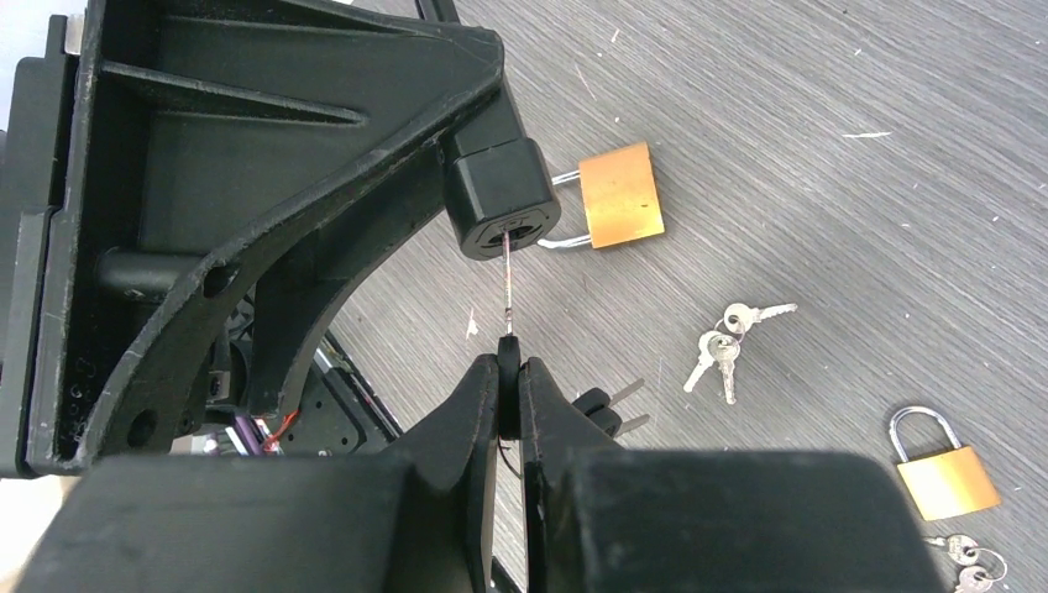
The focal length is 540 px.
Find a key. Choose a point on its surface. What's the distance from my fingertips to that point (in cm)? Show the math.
Where the fingertips would meet: pixel (506, 368), depth: about 14.9 cm
Key: pixel (726, 349), depth: about 34.1 cm
Forward = object depth - fingertip depth = 34.1 - 14.9 = 19.2 cm
Right of the fingertips: about 13.6 cm
Down from the fingertips: about 1.1 cm
Total distance = sqrt(forward^2 + right^2 + down^2) = sqrt(19.2^2 + 13.6^2 + 1.1^2) = 23.6 cm
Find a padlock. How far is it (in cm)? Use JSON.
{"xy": [950, 488], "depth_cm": 28.1}
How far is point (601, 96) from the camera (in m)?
0.398
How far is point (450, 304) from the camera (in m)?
0.423
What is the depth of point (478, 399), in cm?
10.8
